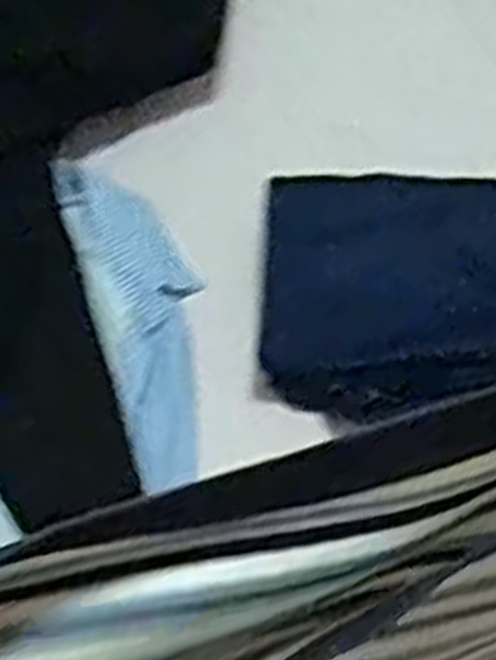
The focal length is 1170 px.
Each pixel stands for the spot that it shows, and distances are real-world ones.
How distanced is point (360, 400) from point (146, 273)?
8.36 inches

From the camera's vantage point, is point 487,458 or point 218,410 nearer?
point 487,458

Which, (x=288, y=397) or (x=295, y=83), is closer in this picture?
(x=288, y=397)

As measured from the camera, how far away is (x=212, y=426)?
95.6 centimetres

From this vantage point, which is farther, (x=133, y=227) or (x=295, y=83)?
(x=295, y=83)

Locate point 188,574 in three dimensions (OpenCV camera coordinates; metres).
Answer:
(-0.017, 0.071, 0.339)

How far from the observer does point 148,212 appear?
1.028 meters

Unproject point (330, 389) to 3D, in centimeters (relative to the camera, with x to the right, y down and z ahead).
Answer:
(6.5, 4.7, 91.3)

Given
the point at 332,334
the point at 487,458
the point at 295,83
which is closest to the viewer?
the point at 487,458

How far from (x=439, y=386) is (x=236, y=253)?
0.238 m

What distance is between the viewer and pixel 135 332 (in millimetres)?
954

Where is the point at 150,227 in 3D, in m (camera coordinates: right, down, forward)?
(-0.081, -0.084, 1.018)

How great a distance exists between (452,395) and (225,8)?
46.9 cm

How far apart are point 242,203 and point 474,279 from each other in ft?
0.774

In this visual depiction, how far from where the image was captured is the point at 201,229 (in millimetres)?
1050

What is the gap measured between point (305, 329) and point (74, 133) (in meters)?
0.315

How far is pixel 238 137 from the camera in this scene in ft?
3.580

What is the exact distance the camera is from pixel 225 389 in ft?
3.189

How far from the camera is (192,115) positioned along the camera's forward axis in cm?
108.6

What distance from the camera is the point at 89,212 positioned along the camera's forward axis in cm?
102.1

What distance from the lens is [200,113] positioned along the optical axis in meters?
1.086

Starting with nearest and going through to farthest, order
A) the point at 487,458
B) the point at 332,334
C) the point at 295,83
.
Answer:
the point at 487,458 → the point at 332,334 → the point at 295,83

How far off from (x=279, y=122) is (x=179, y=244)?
0.529ft
